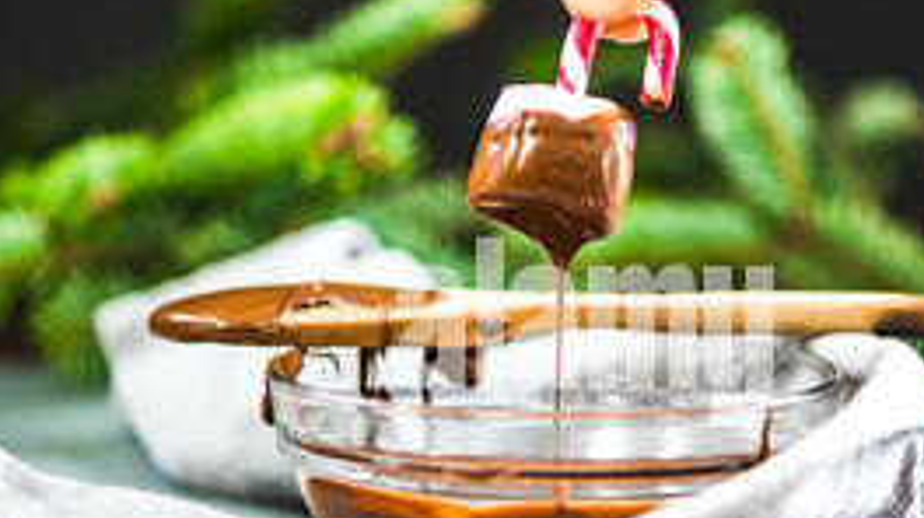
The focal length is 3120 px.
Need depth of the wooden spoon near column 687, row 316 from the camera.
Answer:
0.673 m
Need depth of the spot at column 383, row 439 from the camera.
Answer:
0.631 m
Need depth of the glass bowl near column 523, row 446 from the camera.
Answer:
0.644 m
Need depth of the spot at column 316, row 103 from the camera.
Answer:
0.872 m
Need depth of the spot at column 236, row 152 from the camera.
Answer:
0.878 m
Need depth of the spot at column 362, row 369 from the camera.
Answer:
0.669 m
